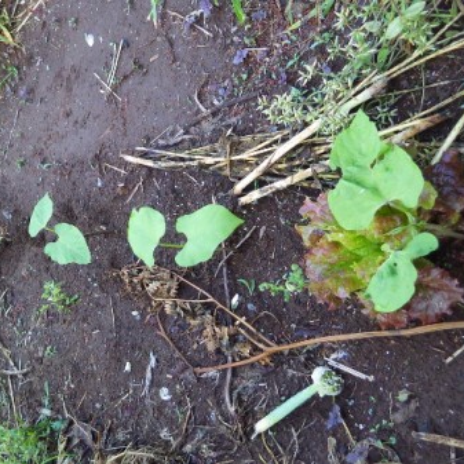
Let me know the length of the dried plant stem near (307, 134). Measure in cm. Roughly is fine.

I'd put the dried plant stem near (307, 134) at 18cm.

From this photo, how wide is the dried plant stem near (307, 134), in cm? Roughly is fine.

My estimate is 1cm.

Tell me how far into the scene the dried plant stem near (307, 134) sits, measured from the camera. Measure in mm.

Approximately 757mm.

